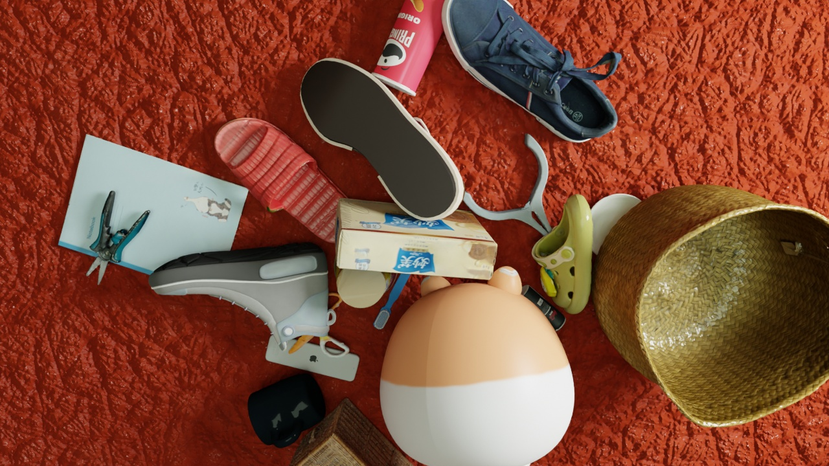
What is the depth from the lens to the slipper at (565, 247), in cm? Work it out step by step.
Edges: (576, 194), (571, 314)
True span across the line of sight ≈ 17.4 cm
Span in pixels = √((576 - 571)² + (314 - 194)²) = 120 px
Focal length ≈ 590 px
Depth = focal length · true span / span in pixels = 590 · 17.4 / 120 = 85.5 cm
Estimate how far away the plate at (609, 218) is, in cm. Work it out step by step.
Edges: (637, 197), (592, 252)
True span across the line of sight ≈ 10.8 cm
Span in pixels = √((637 - 592)² + (252 - 197)²) = 71 px
Depth = focal length · true span / span in pixels = 590 · 10.8 / 71 = 89.7 cm
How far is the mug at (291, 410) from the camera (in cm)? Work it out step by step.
Edges: (252, 427), (323, 395)
True span across the line of sight ≈ 11.8 cm
Span in pixels = √((323 - 252)² + (427 - 395)²) = 78 px
Depth = focal length · true span / span in pixels = 590 · 11.8 / 78 = 89.3 cm
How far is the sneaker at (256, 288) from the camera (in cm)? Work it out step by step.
Edges: (150, 286), (328, 268)
True span across the line of sight ≈ 26.6 cm
Span in pixels = √((328 - 150)² + (286 - 268)²) = 179 px
Depth = focal length · true span / span in pixels = 590 · 26.6 / 179 = 87.7 cm
